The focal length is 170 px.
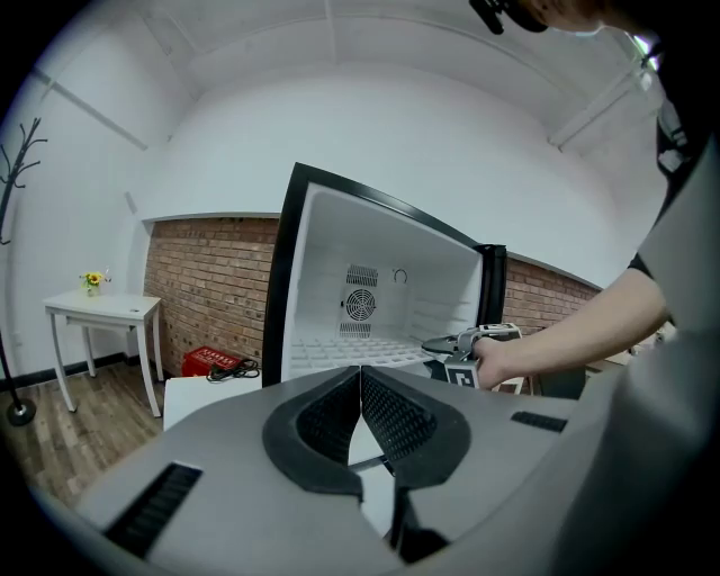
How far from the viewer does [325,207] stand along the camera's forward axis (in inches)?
8.20

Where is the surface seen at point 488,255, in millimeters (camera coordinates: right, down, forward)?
(288, -65, 322)

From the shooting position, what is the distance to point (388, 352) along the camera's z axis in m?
0.346

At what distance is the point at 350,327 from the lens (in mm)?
426

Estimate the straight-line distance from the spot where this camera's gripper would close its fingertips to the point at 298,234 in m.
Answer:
0.142

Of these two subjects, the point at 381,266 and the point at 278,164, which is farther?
the point at 278,164

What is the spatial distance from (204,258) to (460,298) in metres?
1.466

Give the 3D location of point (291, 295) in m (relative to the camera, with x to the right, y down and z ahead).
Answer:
(-0.070, 0.010, 0.170)

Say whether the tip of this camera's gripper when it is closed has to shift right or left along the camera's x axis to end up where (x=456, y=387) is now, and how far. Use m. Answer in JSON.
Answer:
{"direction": "right", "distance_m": 0.043}

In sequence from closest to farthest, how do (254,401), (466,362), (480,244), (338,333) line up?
(254,401) → (466,362) → (480,244) → (338,333)

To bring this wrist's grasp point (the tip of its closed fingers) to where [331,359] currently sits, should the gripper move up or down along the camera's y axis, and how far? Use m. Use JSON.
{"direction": "down", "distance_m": 0.071}

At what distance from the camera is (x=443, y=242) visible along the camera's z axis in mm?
281

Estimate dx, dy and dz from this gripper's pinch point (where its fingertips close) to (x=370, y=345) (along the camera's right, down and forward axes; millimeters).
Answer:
(19, 89, 274)

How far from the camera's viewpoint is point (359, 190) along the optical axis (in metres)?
0.196

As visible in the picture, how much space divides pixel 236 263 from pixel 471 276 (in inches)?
46.74

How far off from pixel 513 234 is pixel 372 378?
1202mm

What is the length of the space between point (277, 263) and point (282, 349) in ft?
0.298

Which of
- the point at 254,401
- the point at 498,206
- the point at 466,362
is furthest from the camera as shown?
the point at 498,206

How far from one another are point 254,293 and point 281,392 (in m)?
1.024

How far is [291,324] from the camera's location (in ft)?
0.568

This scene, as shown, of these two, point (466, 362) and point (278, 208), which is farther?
point (278, 208)

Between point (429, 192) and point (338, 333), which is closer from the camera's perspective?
point (338, 333)

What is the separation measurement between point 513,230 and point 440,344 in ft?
3.333

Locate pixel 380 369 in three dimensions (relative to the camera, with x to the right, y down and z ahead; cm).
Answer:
(1.4, 5.4, 10.1)

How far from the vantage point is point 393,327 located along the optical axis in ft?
1.592

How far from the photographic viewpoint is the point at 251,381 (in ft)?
1.453

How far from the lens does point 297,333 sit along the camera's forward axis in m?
0.371
